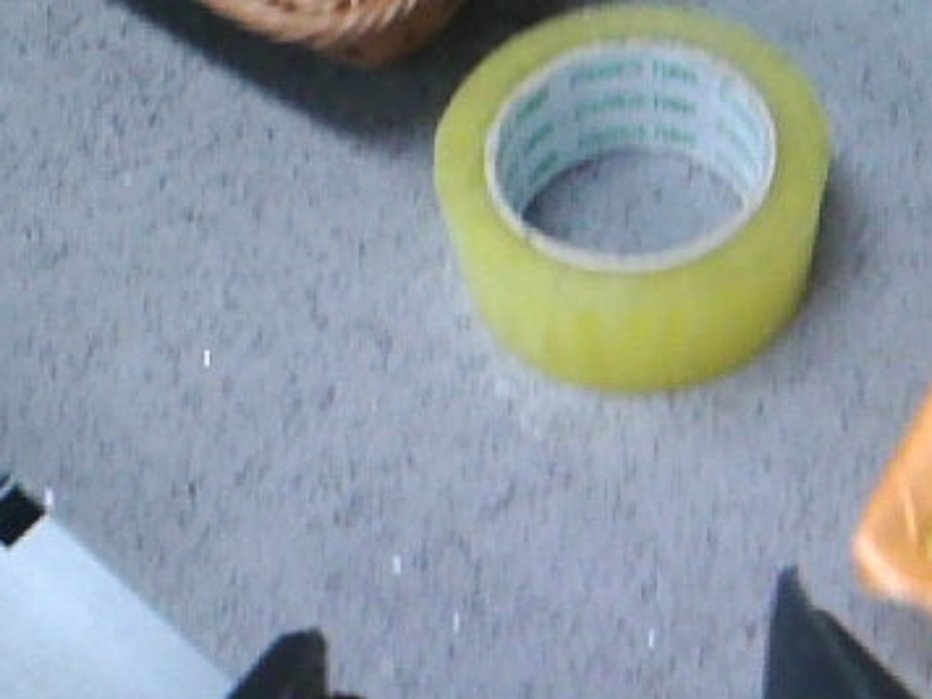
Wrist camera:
width of the tape near (x=598, y=82) in scene (centimetres):
10.4
